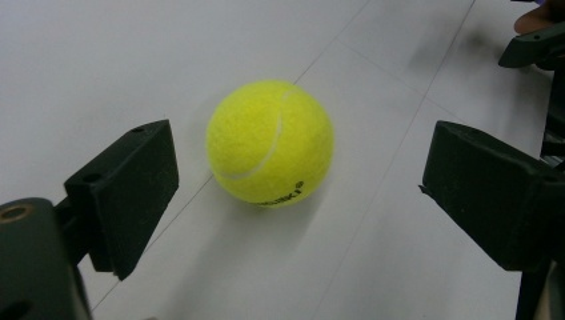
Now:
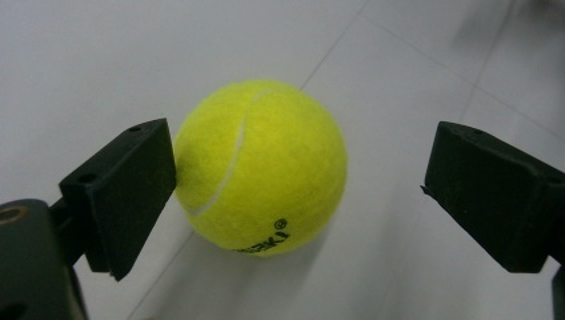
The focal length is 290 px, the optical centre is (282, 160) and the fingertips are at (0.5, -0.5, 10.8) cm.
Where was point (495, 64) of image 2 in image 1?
[440, 82]
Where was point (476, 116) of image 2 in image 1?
[424, 119]
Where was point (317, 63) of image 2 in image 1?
[301, 73]
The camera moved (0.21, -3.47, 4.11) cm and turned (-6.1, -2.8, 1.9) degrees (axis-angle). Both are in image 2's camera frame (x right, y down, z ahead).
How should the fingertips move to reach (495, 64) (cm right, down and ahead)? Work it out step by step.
Match in image 1: (440, 82)
Lens distortion: small
With the camera's turn undone = (440, 82) rotated by (6.1, 2.8, -1.9) degrees = (462, 39)
Parallax in x = 462 - 495 = -33 px
Pixels from centre = 462 - 282 = 180 px
Depth = (focal length * move right - pixels from centre * move ahead) / parallax = (290 * 0.21 - 180 * 4.11) / (-33) = (60.9 - 739.8) / (-33) = -678.9 / (-33) = 20.6 cm
Right of the camera ~ 15.3 cm
Down from the camera ~ -6.9 cm
Offset = (right, down, depth) - fingertips = (15.3, -6.9, 20.6) - (0.5, -0.5, 10.8) = (14.8, -6.4, 9.8) cm
Would closing now pinch that exact spot? no
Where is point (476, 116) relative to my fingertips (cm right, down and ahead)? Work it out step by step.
Match in image 1: (424, 119)
Lens distortion: small
With the camera's turn undone = (424, 119) rotated by (6.1, 2.8, -1.9) degrees = (443, 80)
Parallax in y = 80 - 116 = -36 px
Pixels from centre = 80 - 160 = -80 px
Depth = (focal length * move down - pixels from centre * move ahead) / parallax = (290 * (-3.47) - (-80) * 4.11) / (-36) = (-1006.3 - (-328.8)) / (-36) = -677.5 / (-36) = 18.8 cm
Right of the camera ~ 12.7 cm
Down from the camera ~ -2.9 cm
Offset = (right, down, depth) - fingertips = (12.7, -2.9, 18.8) - (0.5, -0.5, 10.8) = (12.2, -2.4, 8.0) cm
Would closing now pinch that exact spot? no
